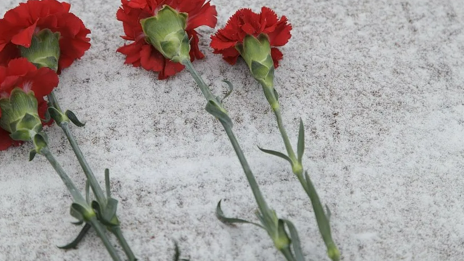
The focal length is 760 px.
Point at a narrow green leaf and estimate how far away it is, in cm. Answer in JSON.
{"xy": [319, 212], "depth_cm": 42.0}
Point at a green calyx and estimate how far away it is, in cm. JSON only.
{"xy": [168, 34], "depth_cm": 47.0}
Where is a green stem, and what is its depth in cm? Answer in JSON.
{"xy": [235, 146], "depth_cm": 44.2}
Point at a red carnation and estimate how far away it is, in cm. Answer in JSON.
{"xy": [150, 7], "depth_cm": 47.1}
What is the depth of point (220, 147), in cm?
48.5
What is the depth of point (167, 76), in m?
0.51
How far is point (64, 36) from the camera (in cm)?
48.8
